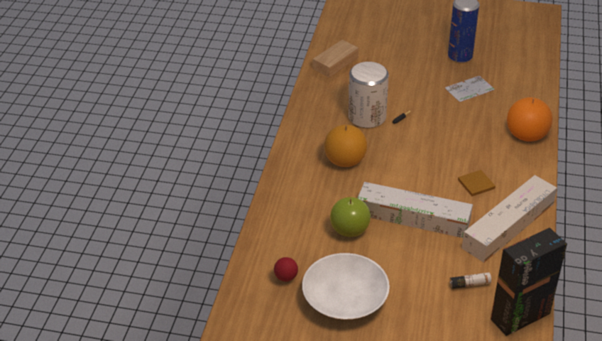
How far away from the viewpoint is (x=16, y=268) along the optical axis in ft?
8.853

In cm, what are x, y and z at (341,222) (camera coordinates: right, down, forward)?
(6.7, 8.7, 158.3)

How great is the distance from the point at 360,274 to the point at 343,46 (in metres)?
0.630

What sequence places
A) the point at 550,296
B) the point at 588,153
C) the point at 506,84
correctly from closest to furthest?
the point at 550,296, the point at 506,84, the point at 588,153

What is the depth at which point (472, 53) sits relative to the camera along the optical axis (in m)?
1.990

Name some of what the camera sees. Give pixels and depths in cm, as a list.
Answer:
- ball (285,269): 152.1 cm
- block (335,58): 197.1 cm

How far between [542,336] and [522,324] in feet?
0.114

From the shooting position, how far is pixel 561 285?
2619 mm

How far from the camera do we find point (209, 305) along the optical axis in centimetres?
258.7

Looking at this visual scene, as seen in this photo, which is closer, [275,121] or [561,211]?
[561,211]

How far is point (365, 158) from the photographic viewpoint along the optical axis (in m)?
1.772

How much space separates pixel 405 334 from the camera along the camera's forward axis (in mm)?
1463

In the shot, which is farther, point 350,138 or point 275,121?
point 275,121

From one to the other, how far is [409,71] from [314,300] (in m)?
0.665

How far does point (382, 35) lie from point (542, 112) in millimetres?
460

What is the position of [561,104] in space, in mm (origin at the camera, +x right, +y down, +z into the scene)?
(884, -226, 3225)

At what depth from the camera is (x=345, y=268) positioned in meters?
1.551

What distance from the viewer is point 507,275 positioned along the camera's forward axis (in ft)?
4.563
